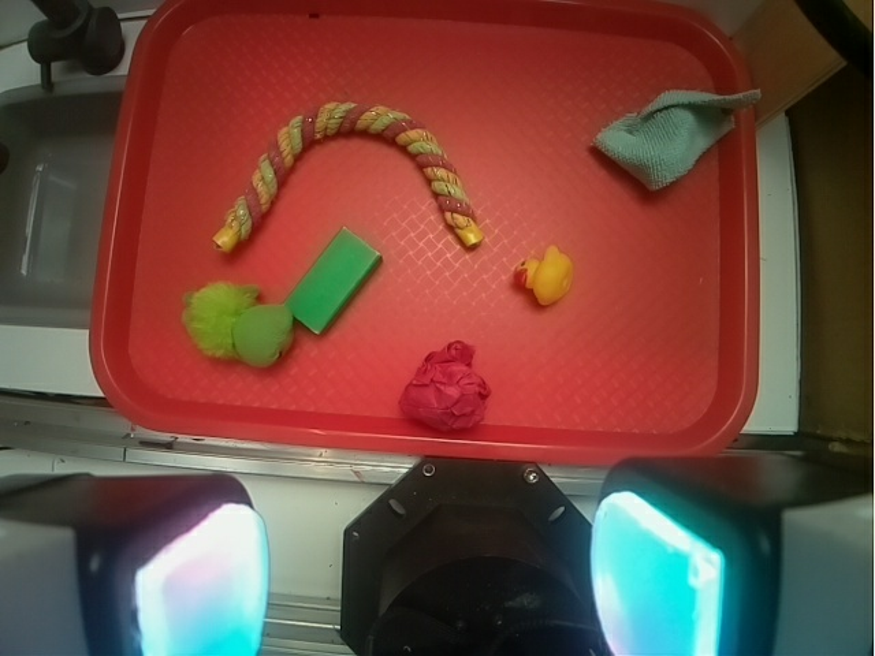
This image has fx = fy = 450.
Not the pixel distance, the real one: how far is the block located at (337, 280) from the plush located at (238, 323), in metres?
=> about 0.062 m
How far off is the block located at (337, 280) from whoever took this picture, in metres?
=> about 0.272 m
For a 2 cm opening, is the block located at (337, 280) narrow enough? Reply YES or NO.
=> NO
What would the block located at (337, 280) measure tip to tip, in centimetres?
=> about 6.1 cm
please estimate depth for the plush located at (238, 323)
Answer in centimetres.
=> about 26.0 cm
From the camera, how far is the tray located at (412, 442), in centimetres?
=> about 26.8 cm
